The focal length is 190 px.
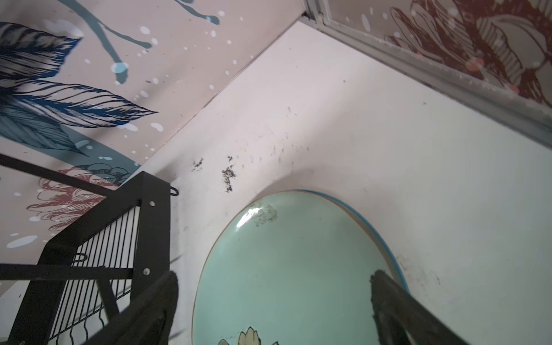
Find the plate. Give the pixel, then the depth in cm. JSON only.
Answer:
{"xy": [292, 262], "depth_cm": 20.3}

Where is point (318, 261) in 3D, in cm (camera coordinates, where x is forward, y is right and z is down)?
(19.1, 4.3, 8.5)

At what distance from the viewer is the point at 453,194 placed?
181mm

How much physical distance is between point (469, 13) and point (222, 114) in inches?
15.17

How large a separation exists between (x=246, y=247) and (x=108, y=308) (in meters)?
0.152

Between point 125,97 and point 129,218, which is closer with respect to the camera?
point 129,218

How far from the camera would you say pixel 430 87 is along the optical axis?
0.232 m

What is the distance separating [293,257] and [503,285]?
16.4cm

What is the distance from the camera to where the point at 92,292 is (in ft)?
1.087

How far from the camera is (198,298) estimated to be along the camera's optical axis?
0.220m

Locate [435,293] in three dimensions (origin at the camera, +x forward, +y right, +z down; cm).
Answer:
(16.1, 13.4, 9.6)

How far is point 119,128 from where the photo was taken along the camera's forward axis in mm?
452

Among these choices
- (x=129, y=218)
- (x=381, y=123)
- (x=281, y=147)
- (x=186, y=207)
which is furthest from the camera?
(x=129, y=218)

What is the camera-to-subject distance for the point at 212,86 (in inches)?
18.87

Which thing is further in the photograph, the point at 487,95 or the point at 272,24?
the point at 272,24

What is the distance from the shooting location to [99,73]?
1.245 ft

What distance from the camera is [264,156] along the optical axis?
0.309 meters

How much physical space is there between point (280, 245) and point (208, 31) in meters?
0.427
